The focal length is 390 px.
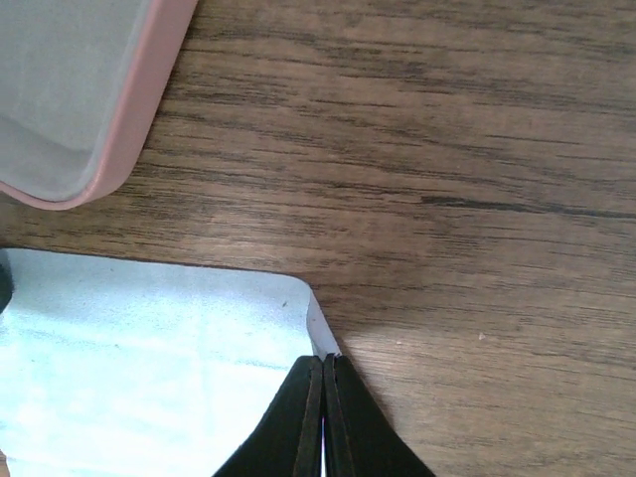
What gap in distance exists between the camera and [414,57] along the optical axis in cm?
8.2

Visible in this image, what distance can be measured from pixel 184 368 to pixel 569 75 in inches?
4.82

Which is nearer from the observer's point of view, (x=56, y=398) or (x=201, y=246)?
(x=201, y=246)

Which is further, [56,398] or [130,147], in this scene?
[56,398]

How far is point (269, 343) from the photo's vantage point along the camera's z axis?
4.31 inches

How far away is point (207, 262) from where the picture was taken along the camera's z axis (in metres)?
0.10

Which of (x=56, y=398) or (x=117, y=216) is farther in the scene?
(x=56, y=398)

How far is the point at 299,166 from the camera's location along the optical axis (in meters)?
0.09

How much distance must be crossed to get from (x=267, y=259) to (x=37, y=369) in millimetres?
84

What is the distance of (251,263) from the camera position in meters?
0.10

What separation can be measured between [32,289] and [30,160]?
0.04 metres

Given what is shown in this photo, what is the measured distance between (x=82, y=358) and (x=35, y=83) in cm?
7.8

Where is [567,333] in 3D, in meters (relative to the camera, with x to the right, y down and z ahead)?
(0.066, 0.025, 0.101)

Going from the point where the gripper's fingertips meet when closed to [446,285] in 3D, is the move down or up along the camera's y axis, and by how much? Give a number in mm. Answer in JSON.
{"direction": "up", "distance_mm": 22}

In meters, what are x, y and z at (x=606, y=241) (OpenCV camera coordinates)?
(0.069, 0.001, 0.092)

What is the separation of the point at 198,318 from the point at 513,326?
85 mm

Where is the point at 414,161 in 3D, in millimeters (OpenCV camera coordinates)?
(23, -18, 89)

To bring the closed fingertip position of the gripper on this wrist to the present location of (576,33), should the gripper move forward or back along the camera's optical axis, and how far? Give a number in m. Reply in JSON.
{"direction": "back", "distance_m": 0.017}

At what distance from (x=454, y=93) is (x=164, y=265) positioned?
0.274 feet

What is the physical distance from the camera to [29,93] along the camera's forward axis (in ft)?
0.29

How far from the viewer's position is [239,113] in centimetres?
8.9

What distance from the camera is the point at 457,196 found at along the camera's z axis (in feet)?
0.30

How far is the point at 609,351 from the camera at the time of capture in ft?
0.33

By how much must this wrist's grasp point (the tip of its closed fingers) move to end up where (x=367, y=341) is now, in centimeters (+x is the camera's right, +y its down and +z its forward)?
(1.3, -0.6, 1.2)

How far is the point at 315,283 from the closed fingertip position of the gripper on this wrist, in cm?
2.4
